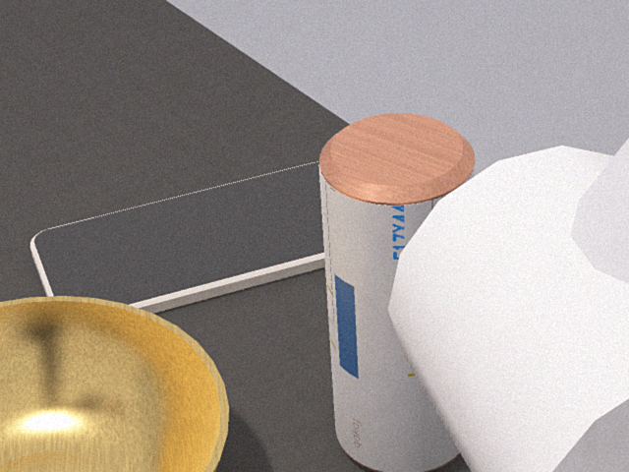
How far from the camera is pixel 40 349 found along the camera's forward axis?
0.592 m

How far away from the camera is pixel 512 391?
349mm

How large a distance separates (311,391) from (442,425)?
0.245 feet

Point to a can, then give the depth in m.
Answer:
(362,255), 0.500 m

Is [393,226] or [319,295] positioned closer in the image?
[393,226]

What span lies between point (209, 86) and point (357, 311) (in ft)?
1.034

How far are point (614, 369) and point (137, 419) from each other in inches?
11.20

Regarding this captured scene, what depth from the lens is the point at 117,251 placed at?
67.4cm

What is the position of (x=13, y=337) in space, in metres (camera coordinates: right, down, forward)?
(-0.120, 0.041, 0.590)

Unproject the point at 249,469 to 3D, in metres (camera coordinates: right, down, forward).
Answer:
(-0.025, 0.090, 0.571)

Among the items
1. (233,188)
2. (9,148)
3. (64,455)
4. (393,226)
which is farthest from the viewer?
(9,148)

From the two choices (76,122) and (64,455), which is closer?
(64,455)

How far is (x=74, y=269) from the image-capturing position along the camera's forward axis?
0.665m

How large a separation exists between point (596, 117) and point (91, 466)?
1.903 metres

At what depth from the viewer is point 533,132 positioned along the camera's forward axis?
92.52 inches

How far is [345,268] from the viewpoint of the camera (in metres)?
0.510

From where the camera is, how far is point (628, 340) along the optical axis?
0.335m

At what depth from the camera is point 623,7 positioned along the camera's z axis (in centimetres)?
266.3
